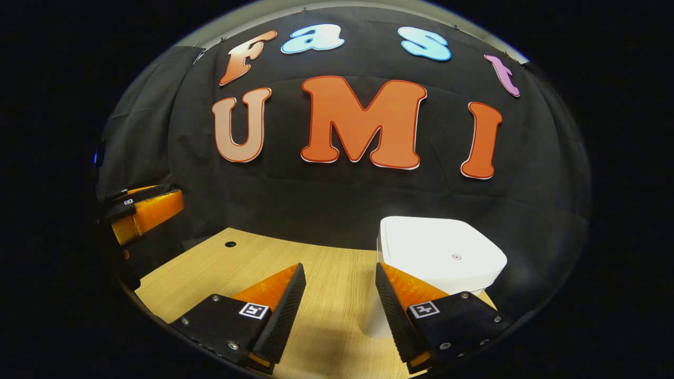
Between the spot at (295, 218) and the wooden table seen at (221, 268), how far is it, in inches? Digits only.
13.3
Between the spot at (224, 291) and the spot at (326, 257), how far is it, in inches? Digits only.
14.1
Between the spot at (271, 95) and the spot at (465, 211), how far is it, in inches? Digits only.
29.9
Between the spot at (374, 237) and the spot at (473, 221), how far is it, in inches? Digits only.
15.7
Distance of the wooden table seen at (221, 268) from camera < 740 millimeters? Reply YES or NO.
YES
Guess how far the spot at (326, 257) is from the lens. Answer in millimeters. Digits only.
539
